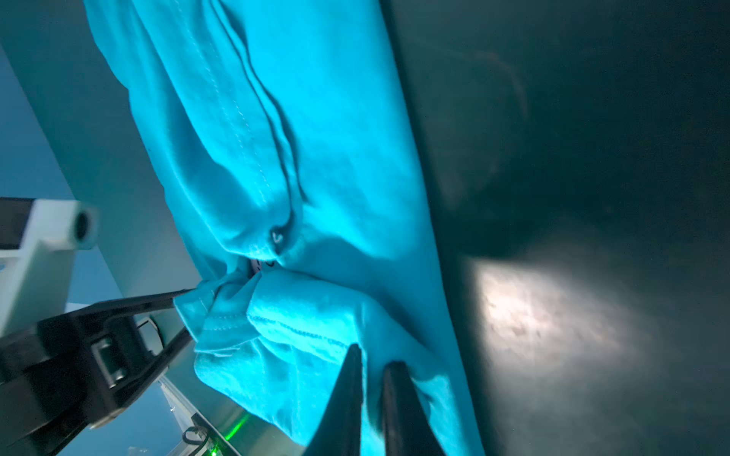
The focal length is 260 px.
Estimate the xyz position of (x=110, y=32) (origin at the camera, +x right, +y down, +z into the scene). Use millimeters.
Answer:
(-165, -109, 164)

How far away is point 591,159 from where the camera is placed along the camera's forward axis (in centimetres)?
7.0

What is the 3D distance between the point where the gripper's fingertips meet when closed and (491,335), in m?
0.053

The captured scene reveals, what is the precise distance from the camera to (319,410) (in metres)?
0.141

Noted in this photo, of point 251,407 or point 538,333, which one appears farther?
point 251,407

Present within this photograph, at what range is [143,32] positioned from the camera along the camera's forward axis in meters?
0.140

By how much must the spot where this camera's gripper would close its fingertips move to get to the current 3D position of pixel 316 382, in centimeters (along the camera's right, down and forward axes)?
(-2.6, 3.5, 4.4)

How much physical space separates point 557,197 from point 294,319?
116 millimetres

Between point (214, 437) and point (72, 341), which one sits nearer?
point (72, 341)

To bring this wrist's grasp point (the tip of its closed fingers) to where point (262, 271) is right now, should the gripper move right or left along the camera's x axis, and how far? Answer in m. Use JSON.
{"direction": "left", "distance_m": 0.059}

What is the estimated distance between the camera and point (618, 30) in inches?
2.37

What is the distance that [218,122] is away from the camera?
0.125 m

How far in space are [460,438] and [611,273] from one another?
0.089 metres

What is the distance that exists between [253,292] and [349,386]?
3.49 inches

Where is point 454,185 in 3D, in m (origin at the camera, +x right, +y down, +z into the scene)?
(0.032, -0.010, 0.092)

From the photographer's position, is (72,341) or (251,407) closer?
(72,341)

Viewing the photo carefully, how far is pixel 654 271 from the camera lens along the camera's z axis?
7.1 centimetres

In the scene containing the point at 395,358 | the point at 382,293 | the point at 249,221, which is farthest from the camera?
the point at 249,221

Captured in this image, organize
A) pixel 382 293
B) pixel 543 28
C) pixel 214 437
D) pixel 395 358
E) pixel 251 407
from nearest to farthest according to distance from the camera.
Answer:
pixel 543 28
pixel 395 358
pixel 382 293
pixel 251 407
pixel 214 437

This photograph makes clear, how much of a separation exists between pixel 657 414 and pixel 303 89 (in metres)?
0.160

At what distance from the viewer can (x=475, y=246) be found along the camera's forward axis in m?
0.096

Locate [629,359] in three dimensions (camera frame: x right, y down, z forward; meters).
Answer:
(0.083, 0.044, 0.081)

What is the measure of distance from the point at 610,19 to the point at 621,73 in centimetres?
1.2

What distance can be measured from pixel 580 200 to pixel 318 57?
0.312 feet

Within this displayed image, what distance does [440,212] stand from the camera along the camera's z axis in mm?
98

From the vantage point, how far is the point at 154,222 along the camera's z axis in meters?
0.274

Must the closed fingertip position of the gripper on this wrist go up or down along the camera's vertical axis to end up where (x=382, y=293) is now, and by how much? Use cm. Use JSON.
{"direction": "up", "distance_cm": 1.9}
